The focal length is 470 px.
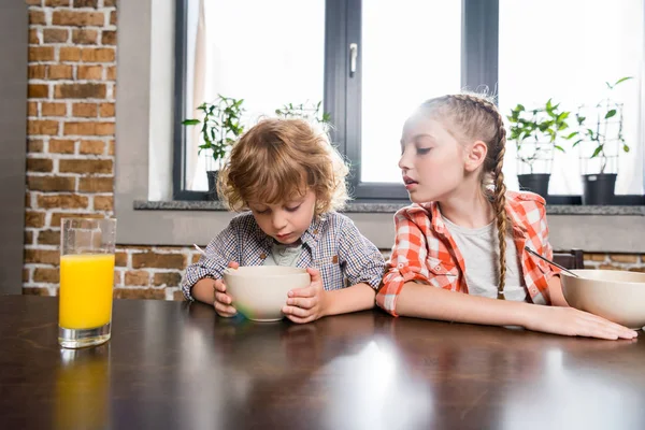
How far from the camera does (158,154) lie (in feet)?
7.25

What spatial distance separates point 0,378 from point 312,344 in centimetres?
36

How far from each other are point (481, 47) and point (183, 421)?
91.3 inches

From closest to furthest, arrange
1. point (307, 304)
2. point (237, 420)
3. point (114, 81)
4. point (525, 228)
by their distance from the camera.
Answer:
point (237, 420)
point (307, 304)
point (525, 228)
point (114, 81)

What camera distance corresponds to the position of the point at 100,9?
2094 mm

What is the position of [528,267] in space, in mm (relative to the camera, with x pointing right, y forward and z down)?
(480, 1101, 122)

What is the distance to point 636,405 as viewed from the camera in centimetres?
44

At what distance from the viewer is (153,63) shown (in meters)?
2.15

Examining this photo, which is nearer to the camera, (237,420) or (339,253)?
(237,420)

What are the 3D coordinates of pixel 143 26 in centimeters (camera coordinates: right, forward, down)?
(-80, 211, -84)

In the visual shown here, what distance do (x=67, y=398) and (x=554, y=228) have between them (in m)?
1.95

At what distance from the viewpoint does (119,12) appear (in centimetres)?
210

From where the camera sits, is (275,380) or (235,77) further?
(235,77)

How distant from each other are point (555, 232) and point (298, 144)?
1.36m

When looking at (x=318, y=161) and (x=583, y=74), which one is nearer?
(x=318, y=161)

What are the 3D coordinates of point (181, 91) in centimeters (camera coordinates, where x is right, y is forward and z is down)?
(-71, 236, -61)

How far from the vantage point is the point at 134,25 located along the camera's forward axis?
2.11 meters

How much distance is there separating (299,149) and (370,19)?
4.94 ft

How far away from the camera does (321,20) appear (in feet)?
7.75

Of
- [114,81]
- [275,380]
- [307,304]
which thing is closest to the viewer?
[275,380]

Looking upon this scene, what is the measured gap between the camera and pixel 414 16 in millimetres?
2352

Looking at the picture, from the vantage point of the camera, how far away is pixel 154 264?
2.11 metres

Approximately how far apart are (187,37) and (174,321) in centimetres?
198
